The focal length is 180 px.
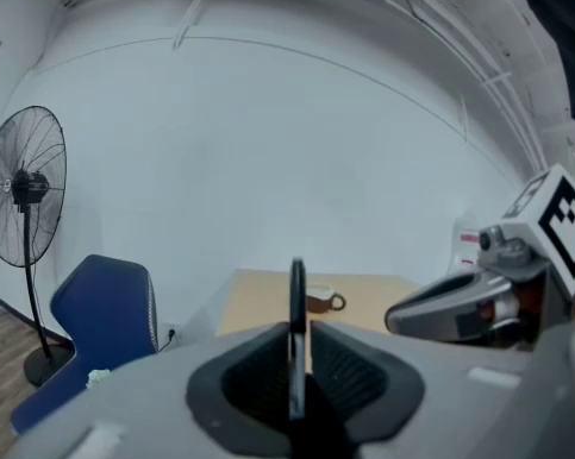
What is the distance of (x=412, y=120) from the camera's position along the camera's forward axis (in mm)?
1113

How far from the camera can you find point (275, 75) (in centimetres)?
89.5

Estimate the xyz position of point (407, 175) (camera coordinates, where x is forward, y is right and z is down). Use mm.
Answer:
(1095, 840, -386)

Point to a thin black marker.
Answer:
[297,289]

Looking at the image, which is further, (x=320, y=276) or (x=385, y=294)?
(x=320, y=276)

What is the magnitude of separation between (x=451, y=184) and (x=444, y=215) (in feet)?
1.040

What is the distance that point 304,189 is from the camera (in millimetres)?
941

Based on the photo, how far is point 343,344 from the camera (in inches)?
2.81

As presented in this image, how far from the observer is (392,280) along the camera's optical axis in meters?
0.943

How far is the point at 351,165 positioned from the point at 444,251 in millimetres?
1108

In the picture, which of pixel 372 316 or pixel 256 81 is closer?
pixel 372 316

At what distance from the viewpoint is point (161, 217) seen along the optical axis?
0.793 metres

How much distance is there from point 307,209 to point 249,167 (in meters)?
0.375

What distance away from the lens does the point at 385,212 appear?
1.054 m

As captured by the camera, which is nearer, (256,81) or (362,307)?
(362,307)

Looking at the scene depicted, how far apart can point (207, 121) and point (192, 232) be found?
0.583 metres

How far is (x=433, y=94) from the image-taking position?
3.930ft

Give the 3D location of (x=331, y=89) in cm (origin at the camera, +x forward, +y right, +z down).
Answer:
(96.7, 27.4, -89.7)
